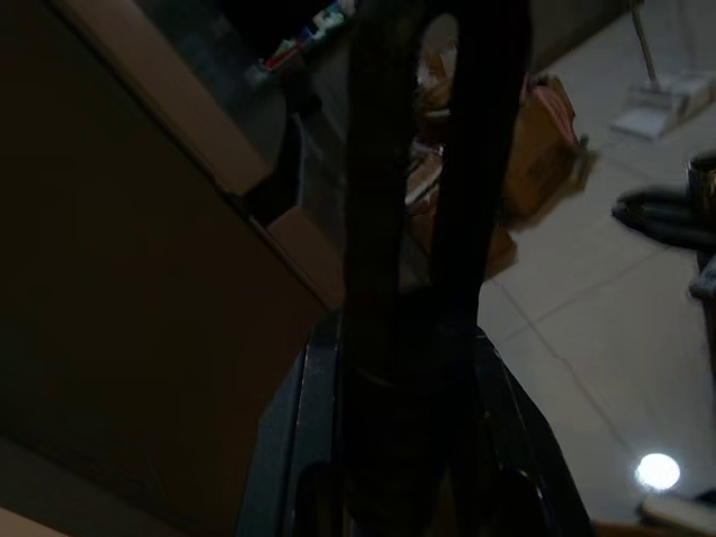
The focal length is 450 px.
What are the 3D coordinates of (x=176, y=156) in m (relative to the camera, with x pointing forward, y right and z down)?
(0.426, -0.174, -0.106)

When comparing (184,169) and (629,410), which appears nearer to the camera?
(184,169)

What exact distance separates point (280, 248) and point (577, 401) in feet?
2.714

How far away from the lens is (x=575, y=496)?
2.55 inches

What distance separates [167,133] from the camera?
0.417 metres

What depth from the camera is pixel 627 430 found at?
2.934ft

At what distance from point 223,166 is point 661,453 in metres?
0.930

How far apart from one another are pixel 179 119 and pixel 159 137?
2.7cm

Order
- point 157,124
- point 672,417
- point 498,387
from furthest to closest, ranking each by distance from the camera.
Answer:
point 672,417 → point 157,124 → point 498,387

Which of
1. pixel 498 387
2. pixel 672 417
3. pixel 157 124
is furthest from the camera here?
pixel 672 417

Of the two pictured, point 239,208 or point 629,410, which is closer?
point 239,208

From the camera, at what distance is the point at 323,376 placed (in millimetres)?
72

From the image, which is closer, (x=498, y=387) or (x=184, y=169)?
(x=498, y=387)

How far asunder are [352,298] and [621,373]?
43.39 inches

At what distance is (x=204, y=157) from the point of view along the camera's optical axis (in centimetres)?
42.9

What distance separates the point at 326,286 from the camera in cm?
51.1

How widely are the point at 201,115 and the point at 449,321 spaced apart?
403 mm

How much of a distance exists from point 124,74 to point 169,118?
48 mm

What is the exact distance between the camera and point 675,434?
846 mm

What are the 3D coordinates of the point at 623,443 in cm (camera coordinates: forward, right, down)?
(88.3, 52.9, 35.2)

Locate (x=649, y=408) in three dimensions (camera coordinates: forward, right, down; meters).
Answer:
(0.898, 0.591, 0.288)

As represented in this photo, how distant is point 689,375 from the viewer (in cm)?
89.6

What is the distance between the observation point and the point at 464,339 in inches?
2.77
